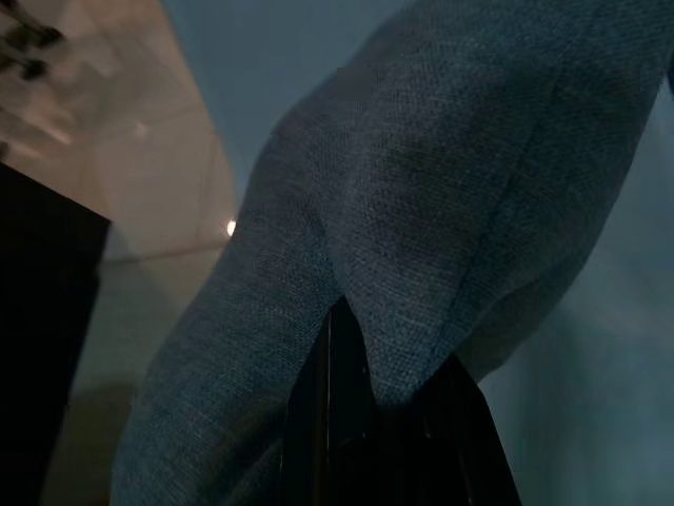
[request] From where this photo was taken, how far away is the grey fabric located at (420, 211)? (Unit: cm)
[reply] About 7.5 cm
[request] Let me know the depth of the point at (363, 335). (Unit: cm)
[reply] About 7.5 cm
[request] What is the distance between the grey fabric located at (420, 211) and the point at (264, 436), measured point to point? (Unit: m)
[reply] About 0.066 m
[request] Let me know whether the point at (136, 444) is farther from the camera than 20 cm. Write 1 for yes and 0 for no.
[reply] 0
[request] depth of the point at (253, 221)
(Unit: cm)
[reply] About 12.8 cm
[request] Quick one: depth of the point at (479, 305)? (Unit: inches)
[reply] About 2.9 in
